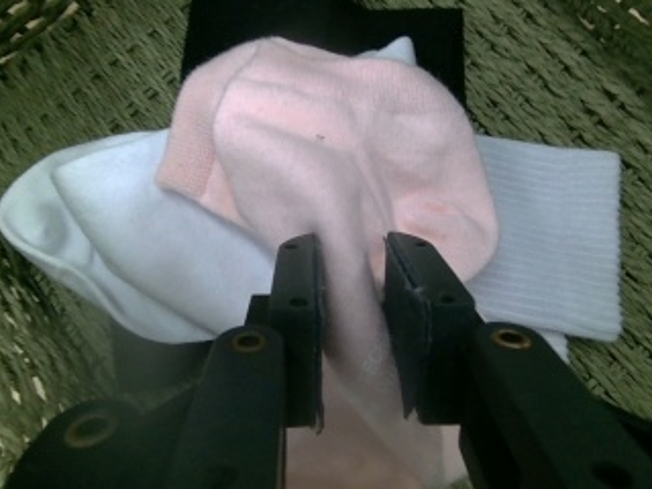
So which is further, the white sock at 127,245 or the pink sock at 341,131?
the white sock

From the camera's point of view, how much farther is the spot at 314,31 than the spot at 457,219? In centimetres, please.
It's 4.8 centimeters deeper.

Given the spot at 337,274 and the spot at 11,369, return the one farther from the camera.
The more distant is the spot at 11,369.

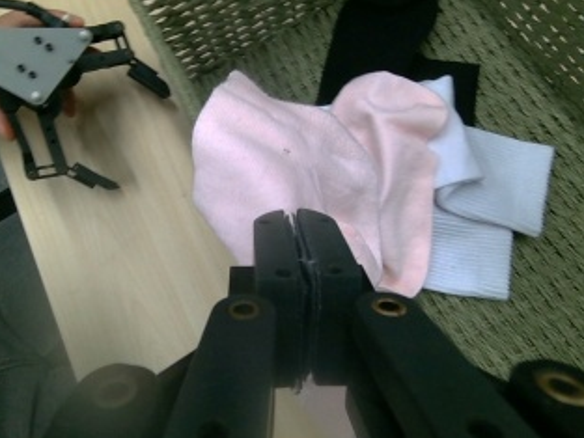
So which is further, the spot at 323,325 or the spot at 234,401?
the spot at 323,325

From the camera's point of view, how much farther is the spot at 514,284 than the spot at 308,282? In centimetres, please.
It's 21.3 centimeters deeper.

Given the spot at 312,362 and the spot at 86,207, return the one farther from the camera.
The more distant is the spot at 86,207.

